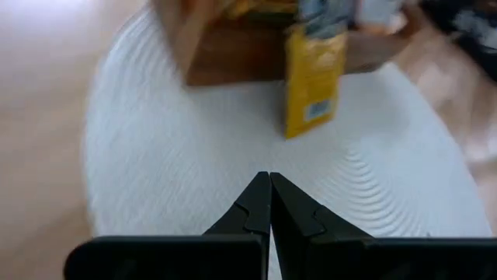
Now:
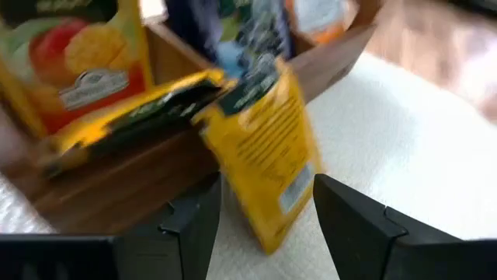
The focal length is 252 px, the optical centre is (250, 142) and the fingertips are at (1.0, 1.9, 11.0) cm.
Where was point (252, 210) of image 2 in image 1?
[290, 105]
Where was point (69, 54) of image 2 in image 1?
out of view
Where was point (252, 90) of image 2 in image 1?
[323, 31]
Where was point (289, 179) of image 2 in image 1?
[315, 100]
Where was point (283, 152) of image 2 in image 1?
[322, 80]
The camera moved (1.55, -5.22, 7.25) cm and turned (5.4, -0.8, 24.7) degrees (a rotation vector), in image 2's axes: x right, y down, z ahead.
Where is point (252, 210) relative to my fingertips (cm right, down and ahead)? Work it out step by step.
Same point in image 1: (290, 105)
Lens distortion: small
Without the rotation = (290, 105) rotated by (-5.4, 0.8, -24.7) degrees = (279, 114)
Shift in y = 114 - 210 = -96 px
Pixels from centre = 114 - 142 = -28 px
Depth = (focal length · move down - pixels from centre · move ahead) / shift = (252 · (-5.22) - (-28) · 7.25) / (-96) = (-1315.44 - (-203)) / (-96) = -1112.44 / (-96) = 11.6 cm
Right of the camera = (x - centre x) · depth / focal length = (252 - 250) · 11.6 / 252 = 0.1 cm
Down from the camera = (y - centre y) · depth / focal length = (210 - 142) · 11.6 / 252 = 3.1 cm
From the fingertips = (right, down, depth) - fingertips = (0.1, 3.1, 11.6) - (1.0, 1.9, 11.0) = (-0.9, 1.2, 0.6) cm
Between the fingers? maybe
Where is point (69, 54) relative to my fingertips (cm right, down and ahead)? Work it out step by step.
Same point in image 1: out of view, so can't triangulate
Depth ≈ 10.8 cm
Right of the camera = (x - centre x) · depth / focal length = (69 - 250) · 10.8 / 252 = -7.8 cm
Down from the camera = (y - centre y) · depth / focal length = (54 - 142) · 10.8 / 252 = -3.8 cm
From the fingertips = (right, down, depth) - fingertips = (-7.8, -3.8, 10.8) - (1.0, 1.9, 11.0) = (-8.8, -5.7, -0.2) cm
Between the fingers? no
